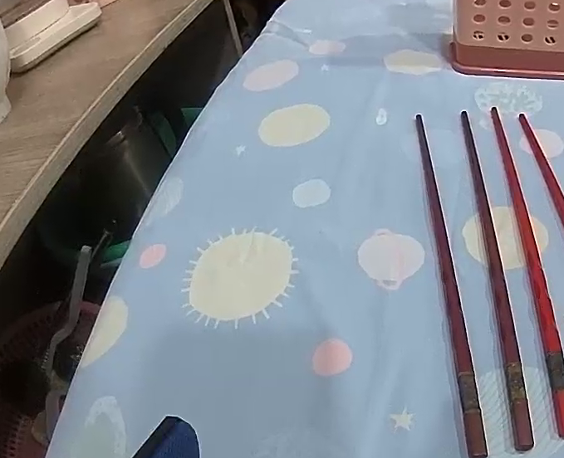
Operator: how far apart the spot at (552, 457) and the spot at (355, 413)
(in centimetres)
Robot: 8.5 cm.
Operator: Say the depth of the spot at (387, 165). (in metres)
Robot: 0.315 m.
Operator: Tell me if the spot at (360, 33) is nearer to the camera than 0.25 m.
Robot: No.
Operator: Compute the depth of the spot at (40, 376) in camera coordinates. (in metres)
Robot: 0.610 m.
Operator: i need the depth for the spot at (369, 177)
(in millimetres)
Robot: 312 mm.
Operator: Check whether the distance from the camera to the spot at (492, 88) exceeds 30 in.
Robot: No.
